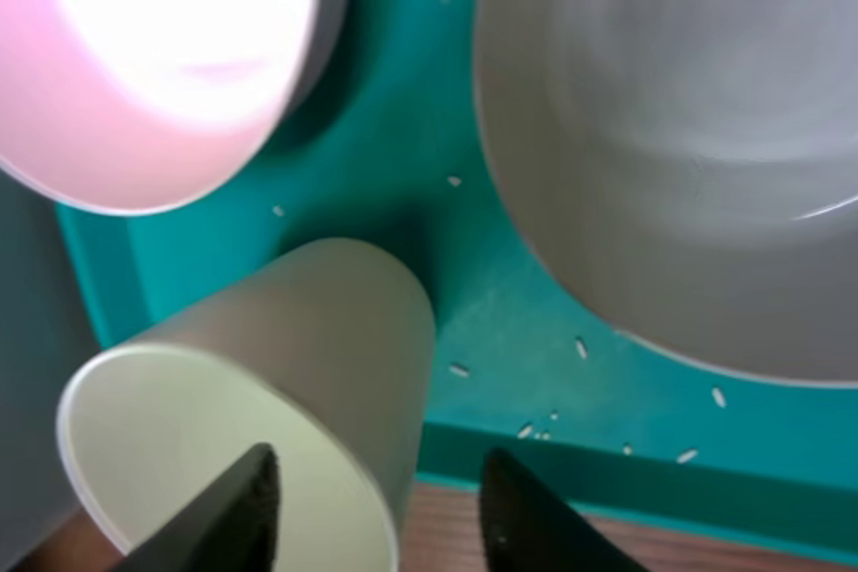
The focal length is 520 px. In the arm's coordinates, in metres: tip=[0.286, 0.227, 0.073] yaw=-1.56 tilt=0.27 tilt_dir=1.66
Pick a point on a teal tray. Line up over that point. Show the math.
Teal tray: pixel (782, 486)
Going straight down, the gripper lands at: (381, 456)
Error right in the picture ≈ 0.107 m
Error up in the picture ≈ -0.052 m
Picture right, in the arm's axes = (cos(yaw), sin(yaw)) = (cos(-1.56), sin(-1.56)) = (0.011, -1.000)
Picture up, in the arm's axes = (-sin(yaw), cos(yaw)) = (1.000, 0.011)
Move = error right * picture right + error up * picture up = 0.107 * (0.011, -1.000) + (-0.052) * (1.000, 0.011) = (-0.051, -0.108) m
New position = tip + move = (0.286, 0.227) + (-0.051, -0.108) = (0.235, 0.119) m
Length of the move = sqrt((-0.051)^2 + (-0.108)^2) = 0.119 m
Already lined up (within 0.02 m)? 0.119 >= 0.02, so no
